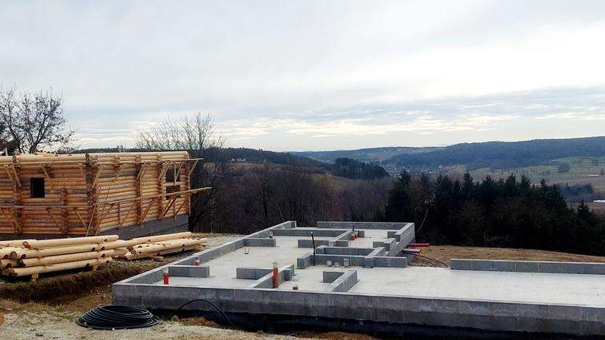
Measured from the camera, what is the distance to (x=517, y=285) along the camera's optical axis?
13439 mm

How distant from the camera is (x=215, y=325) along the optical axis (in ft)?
38.2

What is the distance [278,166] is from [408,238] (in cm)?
3437

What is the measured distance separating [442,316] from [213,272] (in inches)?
231

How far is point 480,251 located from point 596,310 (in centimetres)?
1398

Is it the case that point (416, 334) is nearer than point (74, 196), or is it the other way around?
point (416, 334)

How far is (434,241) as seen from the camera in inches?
1542

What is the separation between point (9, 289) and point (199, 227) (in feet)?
78.1

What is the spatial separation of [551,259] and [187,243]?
12662 millimetres

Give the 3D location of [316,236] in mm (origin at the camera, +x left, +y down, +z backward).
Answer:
(-439, 2167, -20743)

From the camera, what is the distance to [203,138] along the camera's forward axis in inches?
1558

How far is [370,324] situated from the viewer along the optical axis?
11331 mm

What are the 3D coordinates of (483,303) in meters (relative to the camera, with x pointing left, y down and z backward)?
(-2.98, 2.21, -10.82)

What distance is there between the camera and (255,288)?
1201 cm

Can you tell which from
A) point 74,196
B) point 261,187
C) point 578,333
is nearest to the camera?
point 578,333

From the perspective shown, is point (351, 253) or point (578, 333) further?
point (351, 253)

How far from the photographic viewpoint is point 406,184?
144ft

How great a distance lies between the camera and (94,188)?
62.1 feet

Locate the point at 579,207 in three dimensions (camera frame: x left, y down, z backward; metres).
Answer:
(-15.34, 2.10, -36.65)

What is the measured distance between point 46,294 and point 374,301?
23.8 feet

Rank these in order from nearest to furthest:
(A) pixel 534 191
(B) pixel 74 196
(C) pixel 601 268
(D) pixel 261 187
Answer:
(C) pixel 601 268
(B) pixel 74 196
(A) pixel 534 191
(D) pixel 261 187

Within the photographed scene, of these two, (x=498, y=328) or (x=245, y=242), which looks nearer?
(x=498, y=328)

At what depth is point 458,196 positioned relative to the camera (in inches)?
1644
